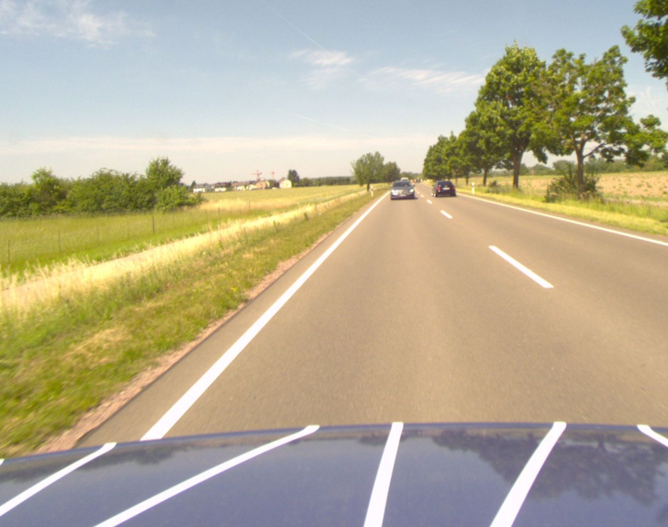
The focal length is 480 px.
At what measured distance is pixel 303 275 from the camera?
888cm

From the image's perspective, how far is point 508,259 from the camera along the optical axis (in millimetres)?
9266

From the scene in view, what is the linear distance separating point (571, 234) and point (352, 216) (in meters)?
10.8

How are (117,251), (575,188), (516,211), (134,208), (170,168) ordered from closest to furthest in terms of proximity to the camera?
(516,211) < (117,251) < (575,188) < (134,208) < (170,168)

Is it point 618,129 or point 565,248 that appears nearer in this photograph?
point 565,248

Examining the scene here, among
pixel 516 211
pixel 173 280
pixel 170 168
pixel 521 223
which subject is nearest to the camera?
pixel 173 280

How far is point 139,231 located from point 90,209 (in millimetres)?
26375

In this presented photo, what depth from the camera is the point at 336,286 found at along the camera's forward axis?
785 centimetres

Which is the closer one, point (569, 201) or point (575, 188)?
point (569, 201)

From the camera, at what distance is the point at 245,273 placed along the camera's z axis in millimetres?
9483

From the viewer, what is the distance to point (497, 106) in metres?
35.2

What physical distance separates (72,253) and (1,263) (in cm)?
281

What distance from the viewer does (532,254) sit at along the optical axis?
9664mm

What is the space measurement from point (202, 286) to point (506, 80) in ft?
110

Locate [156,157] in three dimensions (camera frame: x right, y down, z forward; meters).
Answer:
(-18.87, -11.75, 53.98)

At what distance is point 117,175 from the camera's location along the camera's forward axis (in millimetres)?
50943

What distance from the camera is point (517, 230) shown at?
45.4ft

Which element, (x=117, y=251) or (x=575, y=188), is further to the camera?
(x=575, y=188)

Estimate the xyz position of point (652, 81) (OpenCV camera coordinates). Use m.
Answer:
(7.82, -4.37, 10.27)

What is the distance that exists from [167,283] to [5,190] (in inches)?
2071

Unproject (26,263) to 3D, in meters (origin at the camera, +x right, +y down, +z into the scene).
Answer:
(-11.60, -0.20, 20.54)

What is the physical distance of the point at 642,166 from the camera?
2226 centimetres

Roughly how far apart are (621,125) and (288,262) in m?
20.9
